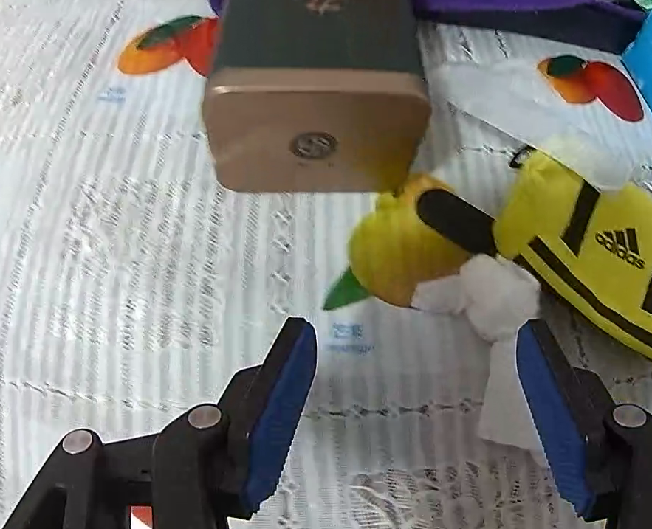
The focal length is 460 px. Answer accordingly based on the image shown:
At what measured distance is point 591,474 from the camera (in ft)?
0.208

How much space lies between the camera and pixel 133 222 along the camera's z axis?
0.184 metres

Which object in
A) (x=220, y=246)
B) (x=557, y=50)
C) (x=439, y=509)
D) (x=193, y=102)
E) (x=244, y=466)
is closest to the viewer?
(x=244, y=466)

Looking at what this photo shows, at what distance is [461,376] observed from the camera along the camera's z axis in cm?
16.6

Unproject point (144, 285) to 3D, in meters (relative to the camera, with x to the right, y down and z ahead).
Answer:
(-0.074, 0.010, 0.174)

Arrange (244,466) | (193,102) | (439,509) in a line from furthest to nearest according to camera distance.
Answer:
(193,102), (439,509), (244,466)

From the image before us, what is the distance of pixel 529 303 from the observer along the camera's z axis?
0.154 meters

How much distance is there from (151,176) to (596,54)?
29.0cm

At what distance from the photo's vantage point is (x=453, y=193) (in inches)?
7.83

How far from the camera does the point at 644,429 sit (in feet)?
0.209

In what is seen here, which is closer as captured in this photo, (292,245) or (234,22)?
(234,22)

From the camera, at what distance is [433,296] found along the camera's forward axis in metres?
0.176

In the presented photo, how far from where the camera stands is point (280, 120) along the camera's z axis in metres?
0.150

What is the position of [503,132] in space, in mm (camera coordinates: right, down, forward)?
(90, -68, 214)

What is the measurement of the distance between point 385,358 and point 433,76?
0.501 ft

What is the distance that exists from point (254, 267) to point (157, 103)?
103 millimetres

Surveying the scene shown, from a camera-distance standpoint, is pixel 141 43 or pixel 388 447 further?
pixel 141 43

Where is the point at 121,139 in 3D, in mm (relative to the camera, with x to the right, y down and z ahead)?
(-102, -57, 200)

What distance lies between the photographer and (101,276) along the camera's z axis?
0.571 feet

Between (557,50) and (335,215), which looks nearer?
(335,215)

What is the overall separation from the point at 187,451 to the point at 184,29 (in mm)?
235

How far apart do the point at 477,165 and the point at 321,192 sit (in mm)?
77

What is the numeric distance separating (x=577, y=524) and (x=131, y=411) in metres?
0.178
